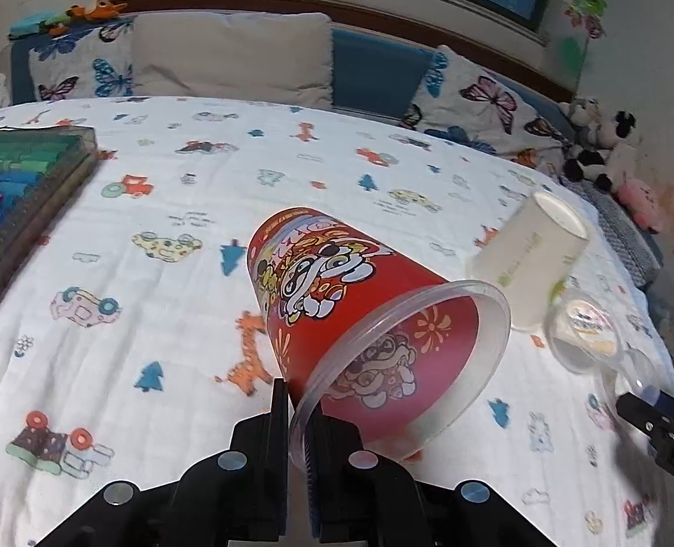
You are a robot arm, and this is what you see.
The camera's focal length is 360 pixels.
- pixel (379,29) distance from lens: 1.169 metres
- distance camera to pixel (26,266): 0.183 metres
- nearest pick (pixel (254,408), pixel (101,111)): pixel (254,408)
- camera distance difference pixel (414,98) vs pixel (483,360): 0.917 metres
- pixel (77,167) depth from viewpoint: 0.240 metres
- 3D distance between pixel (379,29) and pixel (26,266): 1.413 metres
